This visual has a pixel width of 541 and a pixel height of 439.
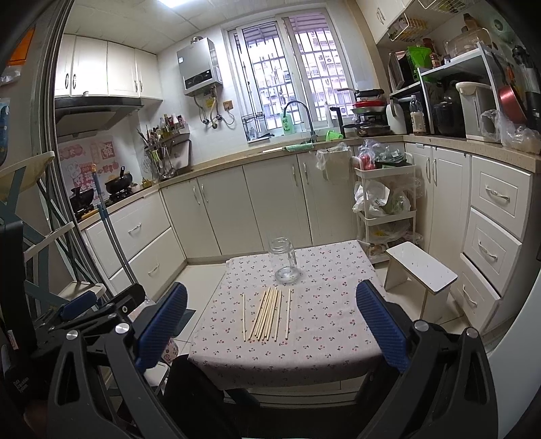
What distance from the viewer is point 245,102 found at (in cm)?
171.6

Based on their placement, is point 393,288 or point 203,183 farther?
point 203,183

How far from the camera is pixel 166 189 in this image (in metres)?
1.524

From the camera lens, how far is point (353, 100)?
158.1 centimetres

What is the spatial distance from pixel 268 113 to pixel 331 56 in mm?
886

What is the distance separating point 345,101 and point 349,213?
1112 mm

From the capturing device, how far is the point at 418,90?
89.1cm

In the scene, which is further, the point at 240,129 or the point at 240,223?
the point at 240,129

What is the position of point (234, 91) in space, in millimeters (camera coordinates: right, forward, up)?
(-353, 1626, 1264)

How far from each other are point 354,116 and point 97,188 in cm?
203.3

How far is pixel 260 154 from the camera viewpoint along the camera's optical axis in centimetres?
131.1

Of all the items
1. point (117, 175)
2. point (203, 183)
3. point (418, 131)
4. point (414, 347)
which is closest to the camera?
point (414, 347)

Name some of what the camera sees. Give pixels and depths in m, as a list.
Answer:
- chopsticks (269, 313): 0.533 m
- white stool (421, 268): 0.726 m

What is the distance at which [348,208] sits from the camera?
134.8cm

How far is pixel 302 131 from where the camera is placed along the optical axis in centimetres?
173.0

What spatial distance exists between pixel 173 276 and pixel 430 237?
6.250 feet

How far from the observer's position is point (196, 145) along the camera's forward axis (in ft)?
6.150

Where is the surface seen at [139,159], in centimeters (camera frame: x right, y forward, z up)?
(-144.5, 184.8, 73.1)
